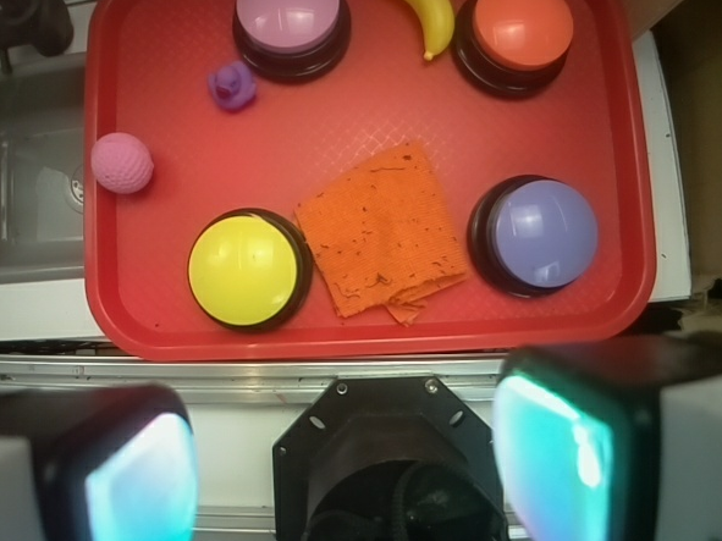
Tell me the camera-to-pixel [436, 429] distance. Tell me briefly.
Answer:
10.0in.
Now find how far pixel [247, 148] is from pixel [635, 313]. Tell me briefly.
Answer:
It comes to 11.8in.
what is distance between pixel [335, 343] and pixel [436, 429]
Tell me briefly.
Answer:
About 3.3in.
